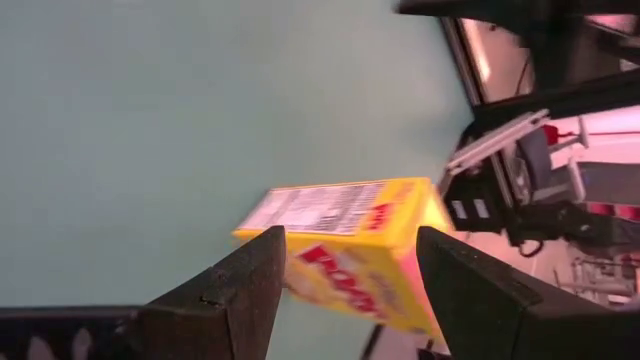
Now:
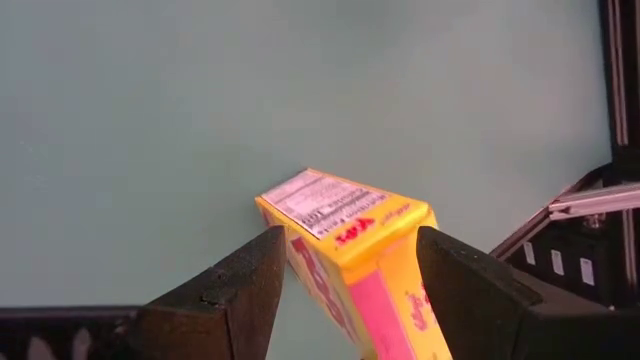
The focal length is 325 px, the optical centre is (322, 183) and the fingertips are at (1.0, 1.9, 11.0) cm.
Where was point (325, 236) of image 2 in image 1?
[356, 230]
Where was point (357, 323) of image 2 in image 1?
[403, 297]
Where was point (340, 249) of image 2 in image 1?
[382, 233]
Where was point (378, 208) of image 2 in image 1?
[386, 194]
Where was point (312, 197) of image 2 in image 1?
[308, 208]
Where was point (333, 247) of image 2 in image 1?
[373, 235]
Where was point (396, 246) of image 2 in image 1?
[421, 216]
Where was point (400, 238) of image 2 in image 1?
[422, 208]
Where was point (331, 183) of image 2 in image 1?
[314, 191]
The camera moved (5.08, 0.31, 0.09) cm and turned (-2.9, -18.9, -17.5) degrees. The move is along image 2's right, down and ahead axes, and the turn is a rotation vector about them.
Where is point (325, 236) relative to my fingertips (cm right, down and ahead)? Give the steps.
Same point in image 1: (356, 230)
Lens distortion: small
Without the rotation = (356, 230) rotated by (2.9, 18.9, 17.5) degrees = (455, 243)
Parallax in x = 455 - 325 = 130 px
Pixels from centre = 455 - 322 = 133 px
Depth = (focal length * move right - pixels from centre * move ahead) / parallax = (325 * 5.08 - 133 * 0.09) / 130 = (1651 - 11.97) / 130 = 1639.03 / 130 = 12.6 cm
Right of the camera = (x - centre x) * depth / focal length = (325 - 322) * 12.6 / 325 = 0.1 cm
Down from the camera = (y - centre y) * depth / focal length = (236 - 183) * 12.6 / 325 = 2.1 cm
From the fingertips = (right, down, depth) - fingertips = (0.1, 2.1, 12.6) - (1.0, 1.9, 11.0) = (-0.9, 0.2, 1.6) cm
Between the fingers? maybe
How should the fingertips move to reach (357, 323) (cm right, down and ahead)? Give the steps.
Same point in image 1: (403, 297)
Lens distortion: small
Without the rotation = (403, 297) rotated by (2.9, 18.9, 17.5) degrees = (484, 331)
Parallax in x = 484 - 357 = 127 px
Pixels from centre = 484 - 322 = 162 px
Depth = (focal length * move right - pixels from centre * move ahead) / parallax = (325 * 5.08 - 162 * 0.09) / 127 = (1651 - 14.58) / 127 = 1636.42 / 127 = 12.9 cm
Right of the camera = (x - centre x) * depth / focal length = (357 - 322) * 12.9 / 325 = 1.4 cm
Down from the camera = (y - centre y) * depth / focal length = (323 - 183) * 12.9 / 325 = 5.6 cm
From the fingertips = (right, down, depth) - fingertips = (1.4, 5.6, 12.9) - (1.0, 1.9, 11.0) = (0.4, 3.7, 1.9) cm
Between the fingers? no
